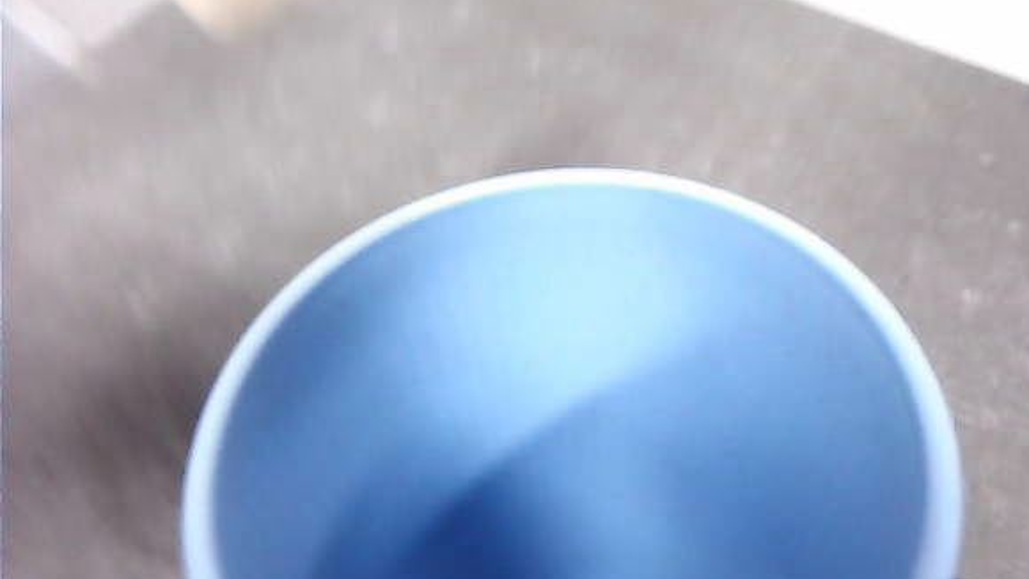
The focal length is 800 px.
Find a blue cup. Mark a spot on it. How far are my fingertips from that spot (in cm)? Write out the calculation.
Where the fingertips would meet: pixel (581, 512), depth ≈ 13.4 cm
Blue cup: pixel (581, 444), depth ≈ 12.8 cm
Forward = object depth − fingertip depth = 12.8 − 13.4 = -0.6 cm
Right of the fingertips ≈ 0.0 cm
Down from the fingertips ≈ -1.2 cm
Distance = √(forward² + right² + down²) = √((-0.6)² + 0.0² + (-1.2)²) = 1.3 cm
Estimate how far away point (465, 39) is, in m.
0.577
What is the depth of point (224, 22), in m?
0.548
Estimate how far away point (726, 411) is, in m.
0.112
